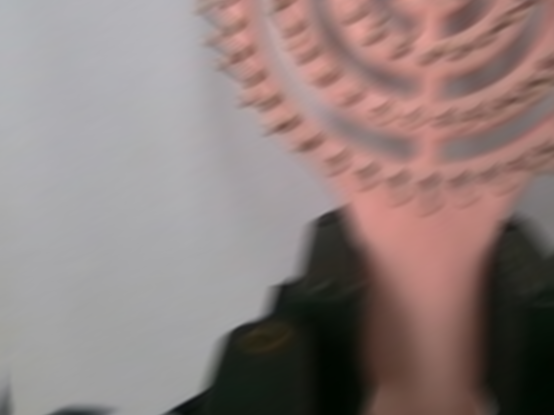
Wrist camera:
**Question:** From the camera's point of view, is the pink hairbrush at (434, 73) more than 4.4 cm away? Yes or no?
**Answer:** Yes

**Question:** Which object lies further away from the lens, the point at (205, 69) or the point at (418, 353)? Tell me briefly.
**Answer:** My answer is the point at (205, 69).

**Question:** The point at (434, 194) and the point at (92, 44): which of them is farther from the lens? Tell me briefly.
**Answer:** It would be the point at (92, 44).

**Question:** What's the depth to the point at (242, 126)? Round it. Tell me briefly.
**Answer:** About 13 cm from the camera.

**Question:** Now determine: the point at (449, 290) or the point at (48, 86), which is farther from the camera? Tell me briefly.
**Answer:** I think the point at (48, 86).

